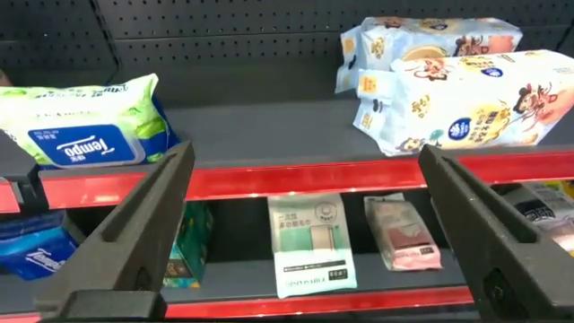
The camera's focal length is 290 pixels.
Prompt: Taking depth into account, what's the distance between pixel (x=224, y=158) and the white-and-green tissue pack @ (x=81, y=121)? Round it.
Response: Measured in 3D, the distance from pixel (x=224, y=158) to the white-and-green tissue pack @ (x=81, y=121) is 0.16 m.

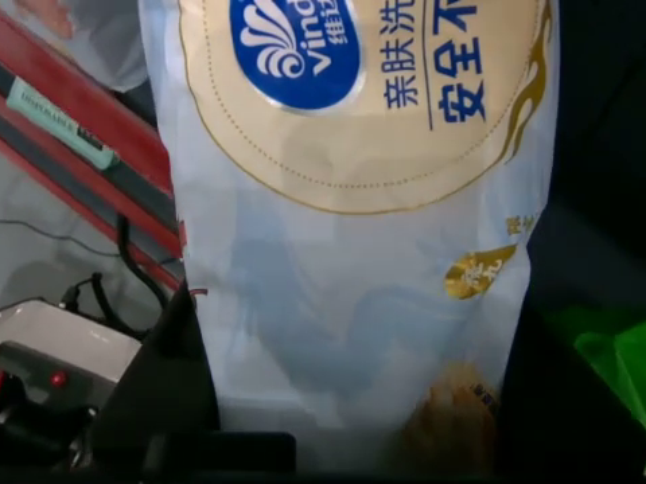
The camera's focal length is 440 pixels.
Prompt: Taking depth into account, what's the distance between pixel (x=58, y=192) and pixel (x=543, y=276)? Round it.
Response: Measured in 3D, the distance from pixel (x=58, y=192) to pixel (x=543, y=276) is 1.10 m.

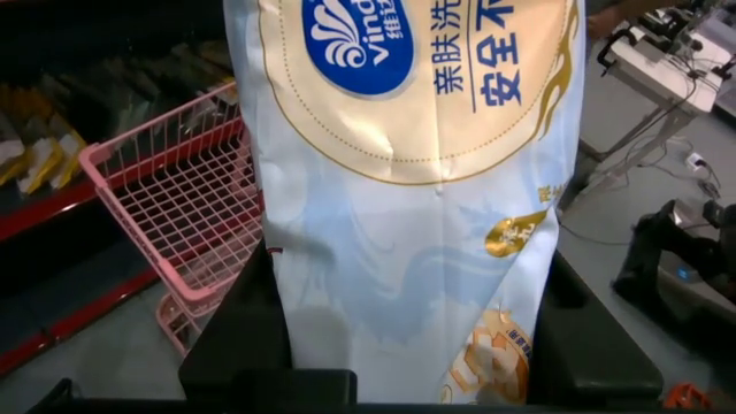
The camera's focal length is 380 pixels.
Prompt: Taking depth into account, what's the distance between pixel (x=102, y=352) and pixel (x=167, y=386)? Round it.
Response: Measured in 3D, the distance from pixel (x=102, y=352) to pixel (x=167, y=386) is 0.19 m.

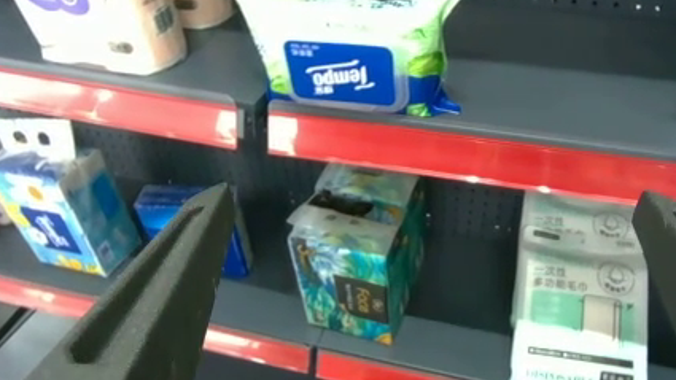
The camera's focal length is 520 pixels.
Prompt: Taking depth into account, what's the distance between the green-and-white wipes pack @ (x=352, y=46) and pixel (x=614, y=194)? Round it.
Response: Measured in 3D, the distance from the green-and-white wipes pack @ (x=352, y=46) to pixel (x=614, y=194) is 0.25 m.

